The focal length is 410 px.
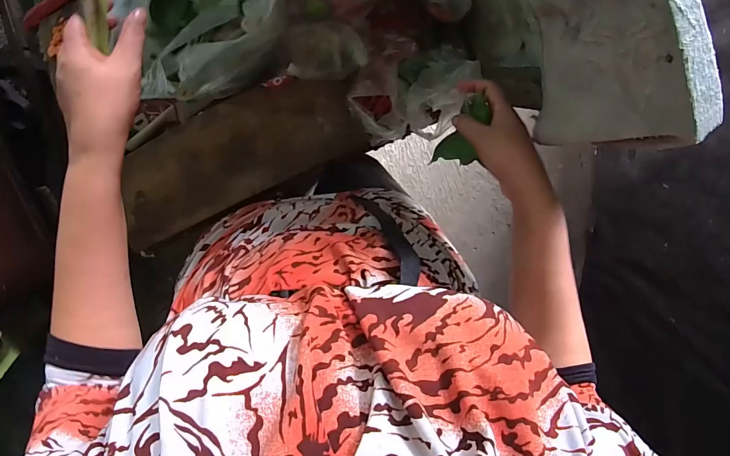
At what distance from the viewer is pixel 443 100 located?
489mm

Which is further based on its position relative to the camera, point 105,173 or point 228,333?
point 105,173

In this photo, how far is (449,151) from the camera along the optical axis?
18.32 inches

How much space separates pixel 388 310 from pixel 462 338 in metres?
0.046

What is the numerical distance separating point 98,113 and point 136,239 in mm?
398

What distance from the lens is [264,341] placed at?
205mm

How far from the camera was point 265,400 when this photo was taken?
0.183m

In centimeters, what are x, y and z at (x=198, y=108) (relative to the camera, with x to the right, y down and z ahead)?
(-25.0, -18.4, 56.6)

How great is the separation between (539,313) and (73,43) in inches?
19.23

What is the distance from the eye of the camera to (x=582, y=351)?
380 mm

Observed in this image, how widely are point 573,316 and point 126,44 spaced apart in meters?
0.490

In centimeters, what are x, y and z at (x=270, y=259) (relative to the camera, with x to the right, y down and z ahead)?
(-7.7, 2.6, 32.7)

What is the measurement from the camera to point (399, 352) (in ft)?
0.699

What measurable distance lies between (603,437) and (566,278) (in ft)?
0.742

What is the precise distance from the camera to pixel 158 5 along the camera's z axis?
1.510 feet

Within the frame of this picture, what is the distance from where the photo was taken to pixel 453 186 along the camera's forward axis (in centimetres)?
144.4

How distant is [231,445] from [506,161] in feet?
1.197

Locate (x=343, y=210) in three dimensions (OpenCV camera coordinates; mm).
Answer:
(-22, -17, 409)

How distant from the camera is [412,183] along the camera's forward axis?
1.415 metres
